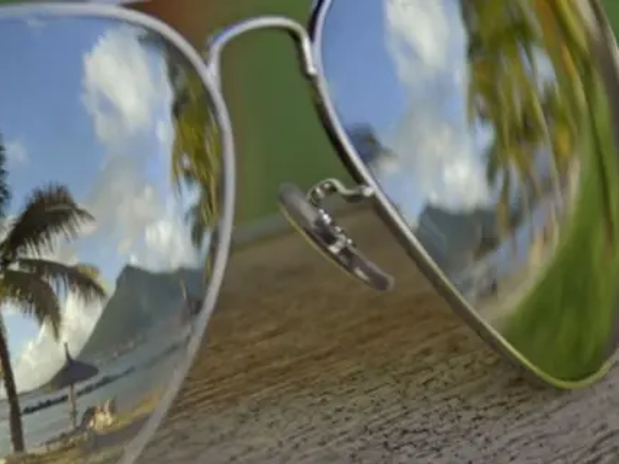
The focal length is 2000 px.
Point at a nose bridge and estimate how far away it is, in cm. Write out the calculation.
Pixel: (255, 26)
Edge pixels: (208, 45), (309, 38)
Span in the image = √((309 - 208)² + (45 - 38)²) = 101 px
True span ≈ 1.5 cm
Depth = focal length × true span / span in the image = 2000 × 1.5 / 101 = 29.7 cm
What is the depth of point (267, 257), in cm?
36.6
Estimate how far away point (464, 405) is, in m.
0.294
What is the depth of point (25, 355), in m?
0.266
